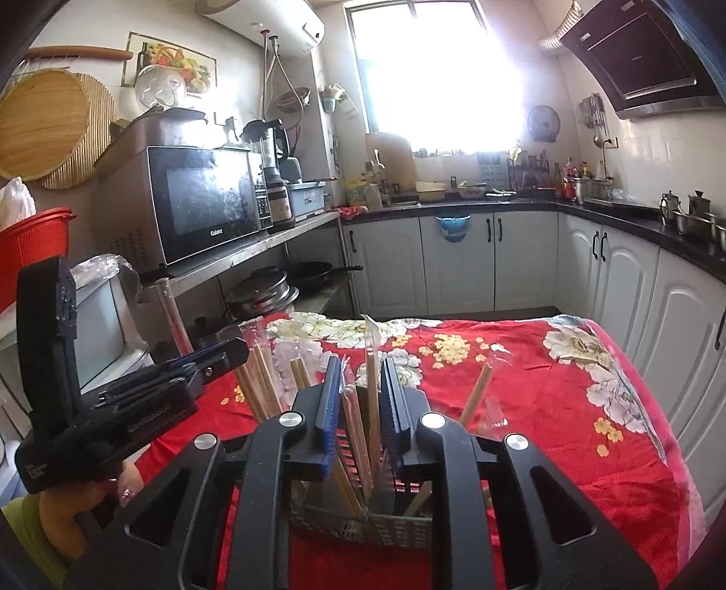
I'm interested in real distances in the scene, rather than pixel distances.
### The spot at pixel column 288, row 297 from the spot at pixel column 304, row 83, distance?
1.5 meters

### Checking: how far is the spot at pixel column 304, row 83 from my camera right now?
1.4 meters

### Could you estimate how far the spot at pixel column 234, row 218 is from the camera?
0.7 meters

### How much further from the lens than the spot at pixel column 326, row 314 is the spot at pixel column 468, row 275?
0.2 meters

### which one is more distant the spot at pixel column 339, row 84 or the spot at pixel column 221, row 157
The spot at pixel column 339, row 84

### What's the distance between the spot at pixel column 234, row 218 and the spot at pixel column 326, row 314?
0.7 meters

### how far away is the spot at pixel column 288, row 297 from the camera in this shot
0.9 meters

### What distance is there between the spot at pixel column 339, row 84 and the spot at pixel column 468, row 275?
1.7 meters

